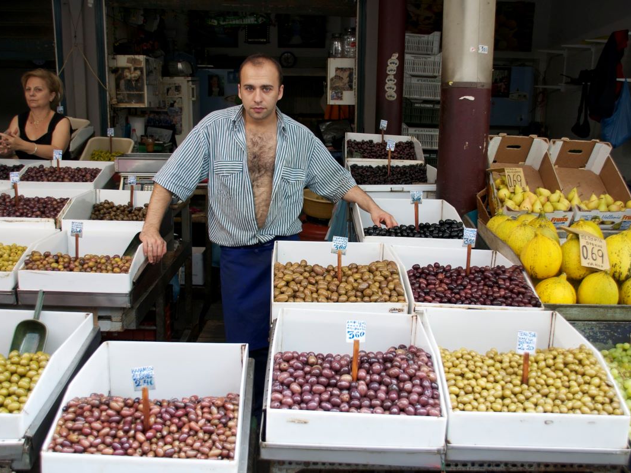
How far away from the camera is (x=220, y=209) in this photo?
10.1ft

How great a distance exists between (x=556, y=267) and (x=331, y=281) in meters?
1.20

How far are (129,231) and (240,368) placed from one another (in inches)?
64.6

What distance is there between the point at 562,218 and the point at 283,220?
6.50 feet

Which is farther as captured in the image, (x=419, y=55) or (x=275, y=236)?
(x=419, y=55)

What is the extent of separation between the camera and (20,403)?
196 cm

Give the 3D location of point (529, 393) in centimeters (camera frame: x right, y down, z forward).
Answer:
(75, 55, 202)

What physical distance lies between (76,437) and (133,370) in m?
0.27

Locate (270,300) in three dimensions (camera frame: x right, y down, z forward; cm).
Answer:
(-24, 35, 313)

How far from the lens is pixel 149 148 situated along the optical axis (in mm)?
7360

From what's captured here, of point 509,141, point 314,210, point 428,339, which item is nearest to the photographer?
point 428,339

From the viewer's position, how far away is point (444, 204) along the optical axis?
4134 millimetres

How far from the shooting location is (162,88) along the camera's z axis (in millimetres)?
8254

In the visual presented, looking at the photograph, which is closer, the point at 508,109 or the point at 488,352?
the point at 488,352

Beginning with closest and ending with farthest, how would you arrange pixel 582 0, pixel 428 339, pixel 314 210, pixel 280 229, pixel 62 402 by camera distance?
pixel 62 402, pixel 428 339, pixel 280 229, pixel 314 210, pixel 582 0

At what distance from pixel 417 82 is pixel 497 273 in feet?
16.1

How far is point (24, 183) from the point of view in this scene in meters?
4.26

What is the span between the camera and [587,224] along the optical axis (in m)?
3.42

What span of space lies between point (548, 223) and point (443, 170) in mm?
1086

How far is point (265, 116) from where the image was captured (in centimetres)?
287

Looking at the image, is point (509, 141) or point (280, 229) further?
point (509, 141)

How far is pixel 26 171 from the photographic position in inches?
181

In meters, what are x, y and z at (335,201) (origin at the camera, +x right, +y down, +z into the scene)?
(0.12, -0.21, 3.45)
